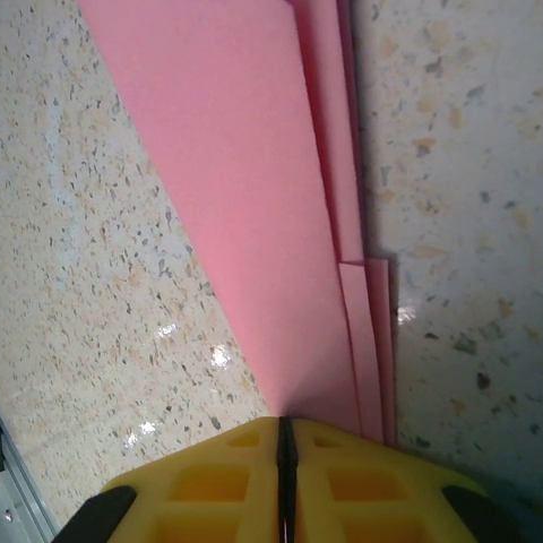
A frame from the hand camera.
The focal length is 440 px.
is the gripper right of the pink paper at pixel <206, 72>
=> yes
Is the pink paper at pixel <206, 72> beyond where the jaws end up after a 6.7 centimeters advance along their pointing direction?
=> no
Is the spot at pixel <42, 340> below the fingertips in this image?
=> no
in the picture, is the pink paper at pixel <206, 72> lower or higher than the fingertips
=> higher
